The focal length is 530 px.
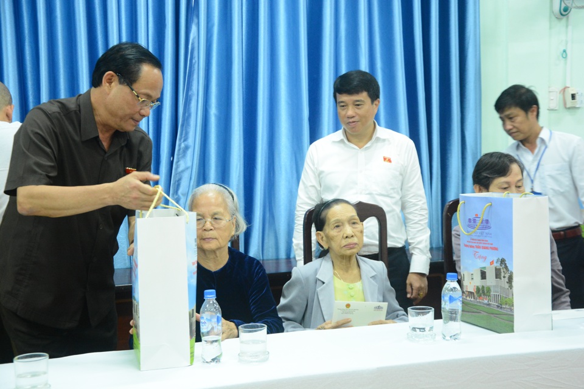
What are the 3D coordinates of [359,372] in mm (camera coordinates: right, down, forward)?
(153, 402, 1201)

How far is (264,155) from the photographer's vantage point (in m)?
3.18

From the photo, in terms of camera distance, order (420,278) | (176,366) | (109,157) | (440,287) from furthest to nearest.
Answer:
(440,287), (420,278), (109,157), (176,366)

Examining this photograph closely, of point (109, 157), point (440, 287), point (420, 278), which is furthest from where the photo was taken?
point (440, 287)

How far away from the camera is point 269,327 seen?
1.85 metres

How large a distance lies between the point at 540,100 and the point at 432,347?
2.81 m

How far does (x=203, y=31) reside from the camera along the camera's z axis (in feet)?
9.74

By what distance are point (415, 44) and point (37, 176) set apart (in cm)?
259

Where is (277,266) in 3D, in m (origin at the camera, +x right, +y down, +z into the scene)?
(-0.08, 0.40, 2.99)

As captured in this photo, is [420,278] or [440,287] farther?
[440,287]

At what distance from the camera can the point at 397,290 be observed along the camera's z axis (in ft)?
8.80

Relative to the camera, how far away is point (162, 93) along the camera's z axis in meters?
2.99

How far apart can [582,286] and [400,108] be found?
1.43 metres

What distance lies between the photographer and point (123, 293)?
8.48 feet

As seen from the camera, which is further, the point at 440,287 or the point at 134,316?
the point at 440,287

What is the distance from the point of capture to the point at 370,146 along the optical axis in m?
2.74

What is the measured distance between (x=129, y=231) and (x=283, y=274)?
1.31 m

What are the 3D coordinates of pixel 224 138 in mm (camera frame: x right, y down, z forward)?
(-397, -333, 3146)

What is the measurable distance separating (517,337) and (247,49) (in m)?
2.31

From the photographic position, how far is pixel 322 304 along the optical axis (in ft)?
6.51

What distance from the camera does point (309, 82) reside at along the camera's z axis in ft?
10.9

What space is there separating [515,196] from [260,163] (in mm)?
1832
